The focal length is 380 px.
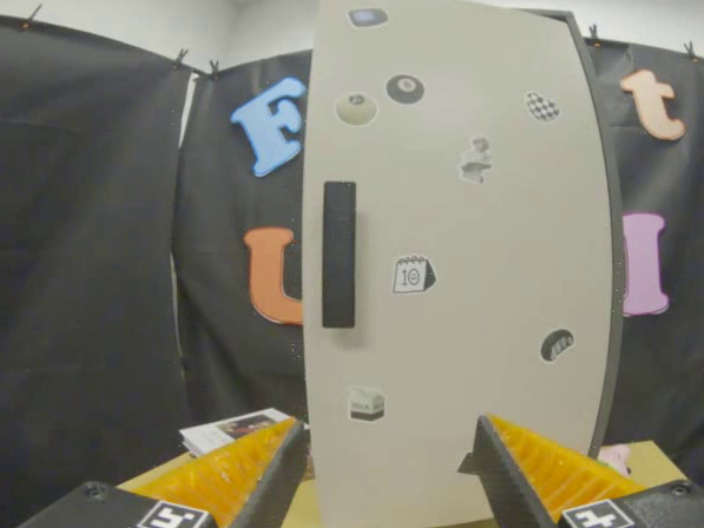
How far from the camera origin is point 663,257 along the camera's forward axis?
2.247 feet

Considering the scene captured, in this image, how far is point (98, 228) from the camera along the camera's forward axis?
0.84 metres

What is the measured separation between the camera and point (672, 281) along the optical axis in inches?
26.51

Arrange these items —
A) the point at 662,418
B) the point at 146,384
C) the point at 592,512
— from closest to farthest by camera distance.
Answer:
1. the point at 592,512
2. the point at 662,418
3. the point at 146,384

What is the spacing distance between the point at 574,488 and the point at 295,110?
1134mm

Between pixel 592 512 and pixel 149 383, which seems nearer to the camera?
pixel 592 512

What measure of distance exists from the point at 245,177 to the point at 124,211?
0.38 m

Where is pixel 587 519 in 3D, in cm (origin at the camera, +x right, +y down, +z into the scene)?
(5.7, 7.3, 5.8)

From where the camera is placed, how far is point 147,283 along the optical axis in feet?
3.20

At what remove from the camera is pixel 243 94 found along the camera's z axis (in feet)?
3.57

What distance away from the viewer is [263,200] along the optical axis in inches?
40.75

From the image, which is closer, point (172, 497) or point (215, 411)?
point (172, 497)

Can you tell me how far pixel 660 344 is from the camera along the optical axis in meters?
0.68

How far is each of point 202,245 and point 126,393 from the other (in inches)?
21.27

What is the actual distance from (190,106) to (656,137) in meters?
1.39

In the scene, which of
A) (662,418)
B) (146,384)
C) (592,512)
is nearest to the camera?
(592,512)

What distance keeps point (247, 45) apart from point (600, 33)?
145.0 cm

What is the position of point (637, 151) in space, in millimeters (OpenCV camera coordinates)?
(698, -330, 702)

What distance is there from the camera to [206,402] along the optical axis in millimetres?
1057

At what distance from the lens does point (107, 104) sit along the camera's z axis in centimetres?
81.6

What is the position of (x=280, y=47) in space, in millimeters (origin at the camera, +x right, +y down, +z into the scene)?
(-328, -1063, 1354)

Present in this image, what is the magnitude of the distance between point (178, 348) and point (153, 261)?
31.0cm

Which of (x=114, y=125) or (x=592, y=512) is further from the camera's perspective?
(x=114, y=125)
